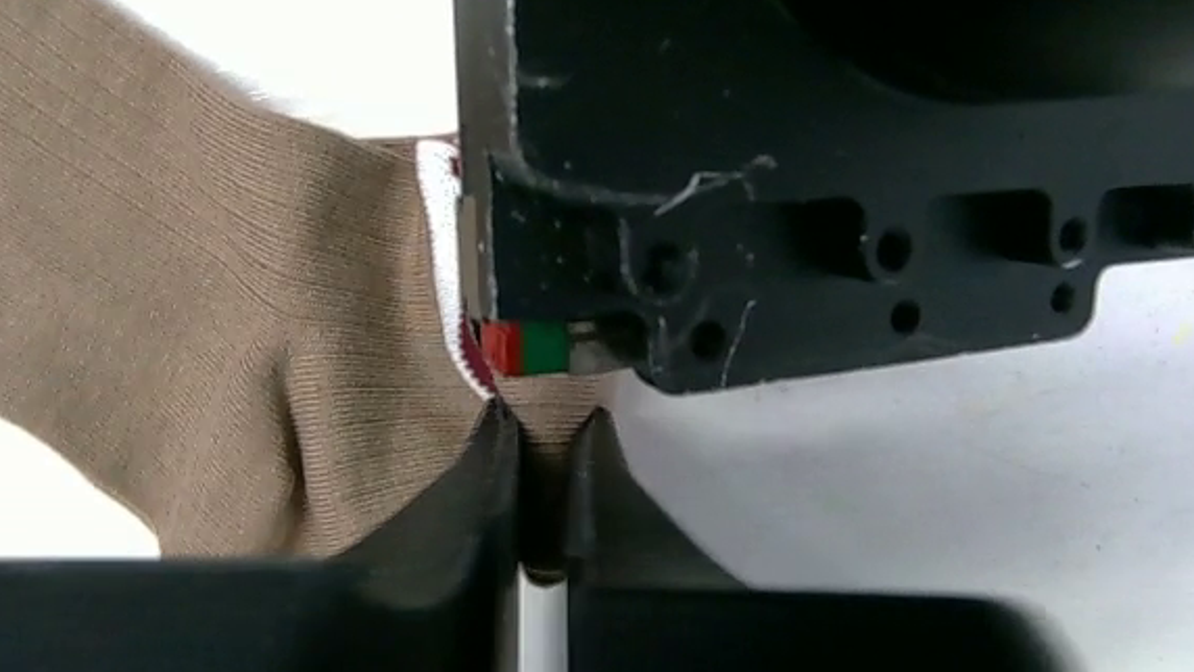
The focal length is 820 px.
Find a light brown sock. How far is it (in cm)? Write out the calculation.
Pixel: (180, 276)
Edges: (54, 444), (235, 92)
Apparent size = √((235 - 54)² + (444 - 92)²) = 396 px
Physical size ≈ 7.9 cm
Distance from the camera = focal length · physical size / apparent size = 820 · 7.9 / 396 = 16.4 cm
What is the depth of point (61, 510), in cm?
16.2
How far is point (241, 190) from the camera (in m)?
0.16
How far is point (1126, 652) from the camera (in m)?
0.17
